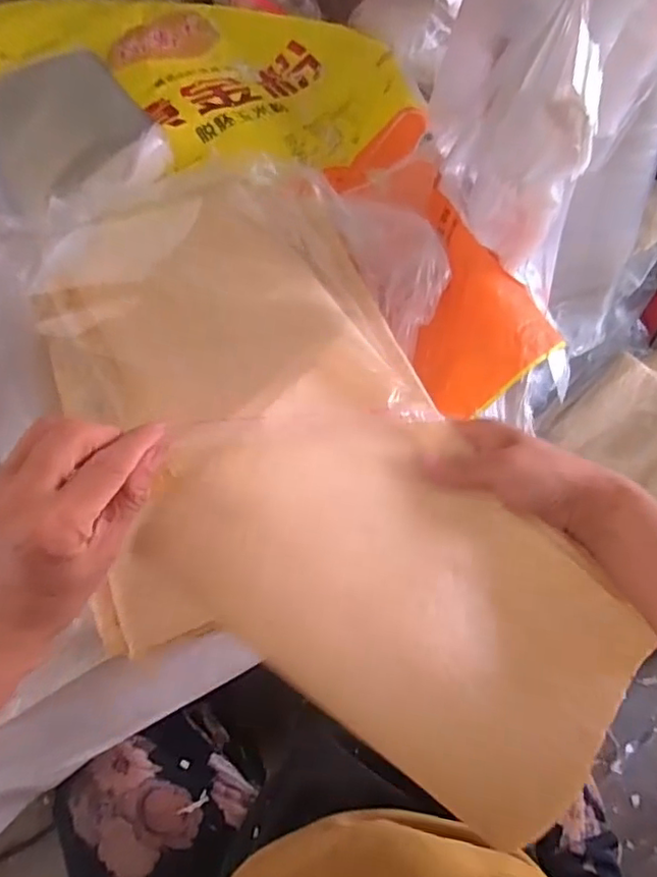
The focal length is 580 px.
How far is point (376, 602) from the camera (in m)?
0.333
